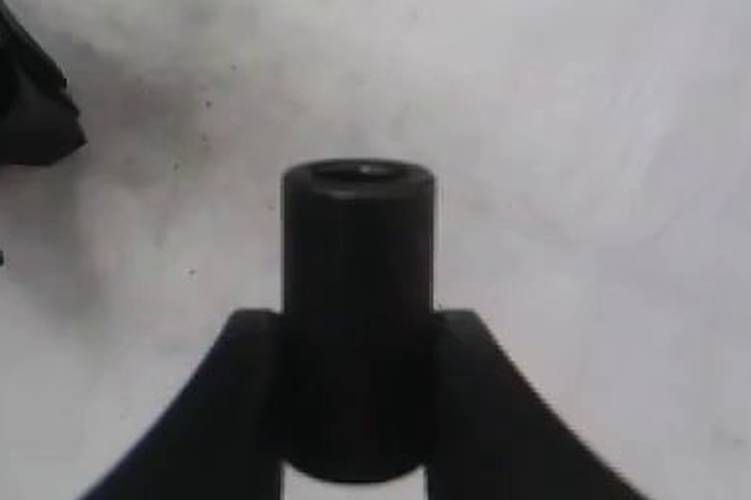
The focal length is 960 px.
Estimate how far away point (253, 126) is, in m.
0.380
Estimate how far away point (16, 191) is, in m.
0.363
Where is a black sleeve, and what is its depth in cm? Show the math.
Pixel: (355, 304)
Opposite edges: (350, 483), (363, 160)
Size in the image = sqrt((363 - 350)^2 + (483 - 160)^2) = 323 px
Real size ≈ 3.7 cm
Distance = focal length * real size / size in the image = 960 * 3.7 / 323 = 11.0 cm
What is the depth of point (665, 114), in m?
0.394
